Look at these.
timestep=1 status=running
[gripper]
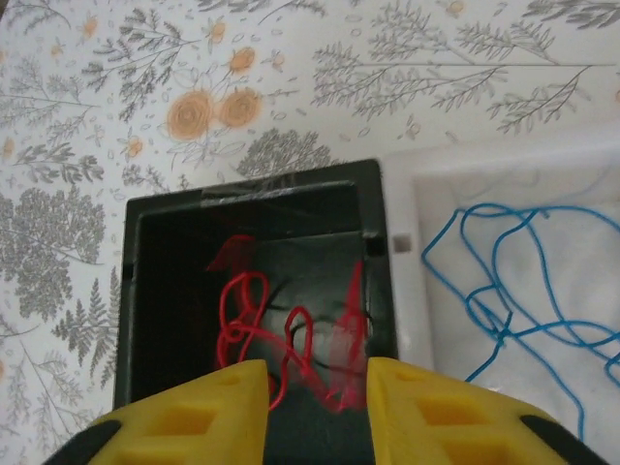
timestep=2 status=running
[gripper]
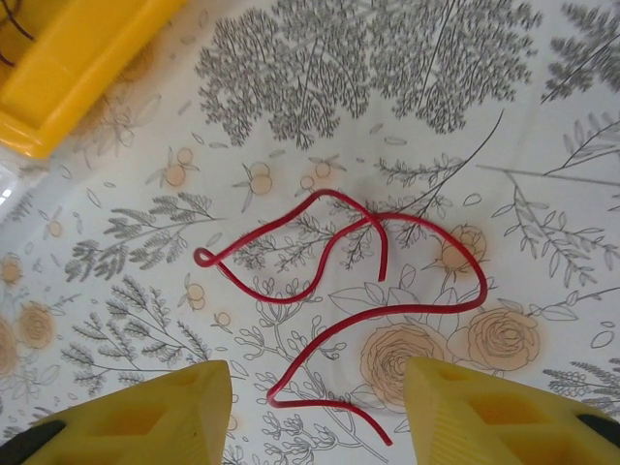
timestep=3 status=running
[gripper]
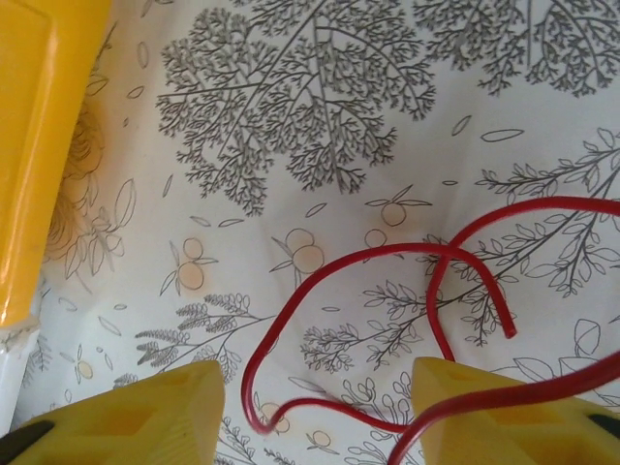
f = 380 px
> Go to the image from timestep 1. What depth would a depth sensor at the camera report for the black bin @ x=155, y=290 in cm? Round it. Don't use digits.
Eighteen centimetres
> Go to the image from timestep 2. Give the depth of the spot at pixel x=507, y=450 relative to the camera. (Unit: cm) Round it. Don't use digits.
Five centimetres
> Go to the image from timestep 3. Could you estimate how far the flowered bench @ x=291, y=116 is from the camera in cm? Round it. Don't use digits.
Eleven centimetres
